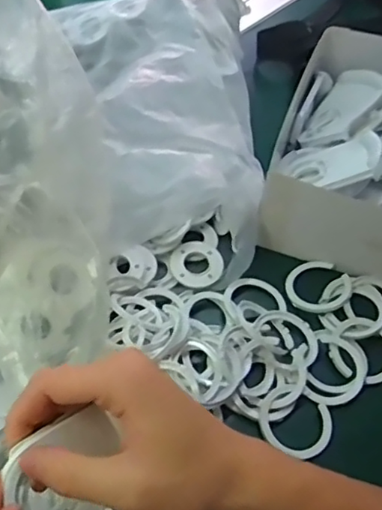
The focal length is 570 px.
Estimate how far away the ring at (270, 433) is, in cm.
40.0
